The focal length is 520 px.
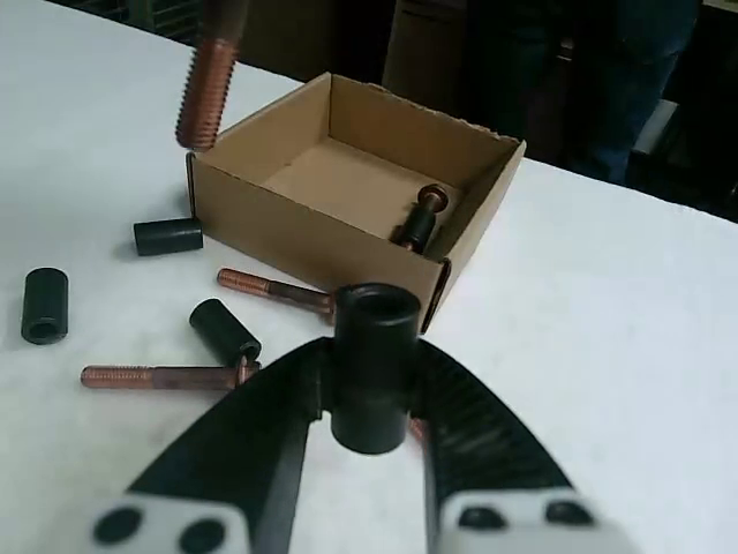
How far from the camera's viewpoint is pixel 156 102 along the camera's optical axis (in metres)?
0.416

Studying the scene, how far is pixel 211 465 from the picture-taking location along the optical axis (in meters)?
0.087

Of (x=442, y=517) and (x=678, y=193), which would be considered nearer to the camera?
(x=442, y=517)

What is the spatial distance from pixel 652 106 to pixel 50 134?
2.735 ft

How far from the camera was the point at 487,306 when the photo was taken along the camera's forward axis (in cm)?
30.6

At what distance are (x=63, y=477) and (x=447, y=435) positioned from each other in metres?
0.174

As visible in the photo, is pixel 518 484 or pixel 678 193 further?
pixel 678 193

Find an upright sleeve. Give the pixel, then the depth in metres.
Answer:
[371,368], 0.122 metres

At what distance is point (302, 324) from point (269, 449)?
7.16 inches

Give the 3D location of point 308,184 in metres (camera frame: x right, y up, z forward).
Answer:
(-0.050, 0.065, 0.361)

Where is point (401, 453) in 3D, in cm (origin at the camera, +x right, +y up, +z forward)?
(0.9, -7.7, 22.9)

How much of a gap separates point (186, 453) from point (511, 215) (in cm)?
32.6

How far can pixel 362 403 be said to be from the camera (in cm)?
12.5

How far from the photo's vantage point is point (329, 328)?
0.274 meters

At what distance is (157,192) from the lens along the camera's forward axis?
13.13 inches

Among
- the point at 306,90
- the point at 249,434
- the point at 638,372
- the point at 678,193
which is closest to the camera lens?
the point at 249,434

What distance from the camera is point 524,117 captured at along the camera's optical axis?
2.884 feet

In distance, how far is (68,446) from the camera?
8.17 inches
